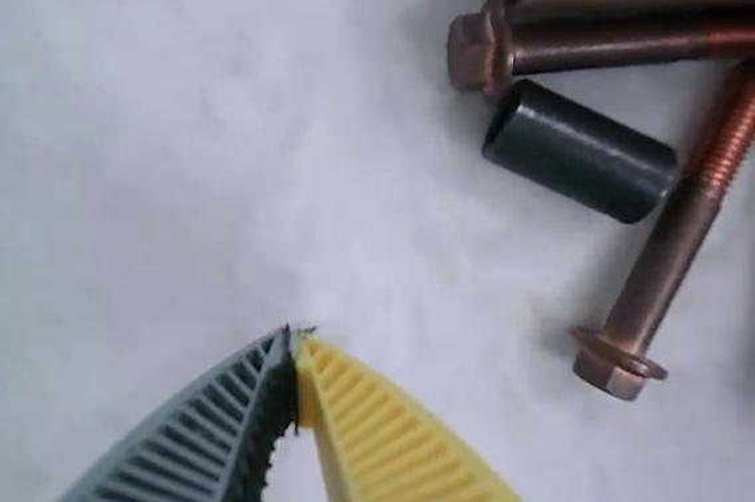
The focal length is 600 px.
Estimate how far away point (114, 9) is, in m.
0.137
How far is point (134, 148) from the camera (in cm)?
14.2
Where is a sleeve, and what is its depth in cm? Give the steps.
Location: (581, 153)
Edges: (494, 113), (667, 194)
Size in the image = √((667 - 494)² + (194 - 113)²) = 191 px
Actual size ≈ 3.8 cm
Depth = focal length · actual size / size in the image = 600 · 3.8 / 191 = 11.9 cm
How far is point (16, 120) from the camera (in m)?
0.142
